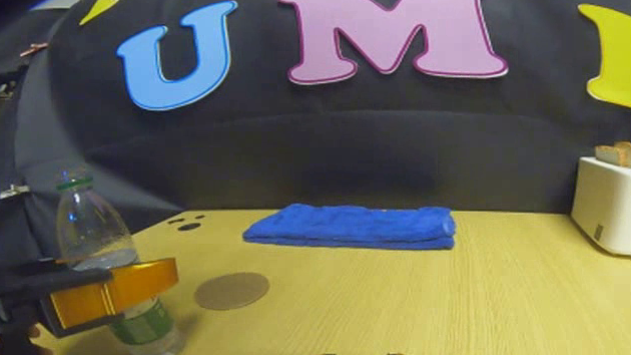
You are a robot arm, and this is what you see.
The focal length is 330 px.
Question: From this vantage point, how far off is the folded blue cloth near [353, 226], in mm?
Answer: 559 millimeters, roughly.

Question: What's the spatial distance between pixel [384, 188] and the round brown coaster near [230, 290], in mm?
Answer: Straight line: 388 millimeters.

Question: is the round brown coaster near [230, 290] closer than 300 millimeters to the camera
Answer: No

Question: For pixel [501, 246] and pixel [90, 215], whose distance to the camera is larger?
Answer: Pixel [501, 246] is further.

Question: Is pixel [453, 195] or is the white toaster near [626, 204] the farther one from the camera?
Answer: Pixel [453, 195] sits farther back.

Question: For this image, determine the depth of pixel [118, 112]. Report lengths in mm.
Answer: It's about 783 millimeters away.

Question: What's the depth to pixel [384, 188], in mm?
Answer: Roughly 662 millimeters from the viewpoint.

